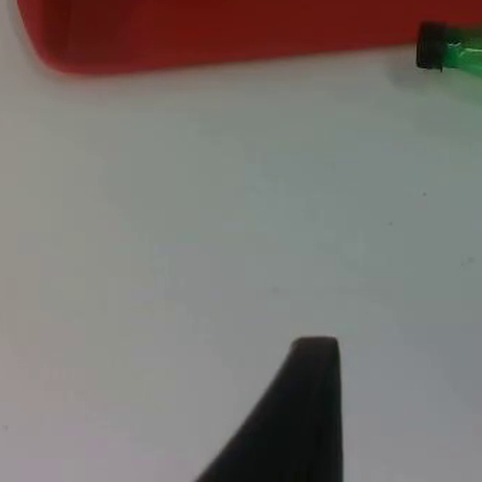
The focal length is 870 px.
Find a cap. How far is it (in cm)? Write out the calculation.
Location: (432, 34)
Endpoints: (428, 69), (434, 22)
Apparent size = sqrt((434 - 428)**2 + (69 - 22)**2) = 47 px
Real size ~ 2.8 cm
Depth = focal length * real size / apparent size = 870 * 2.8 / 47 = 51.8 cm
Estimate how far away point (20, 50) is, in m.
0.566
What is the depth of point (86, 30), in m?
0.570
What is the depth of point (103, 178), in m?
0.498
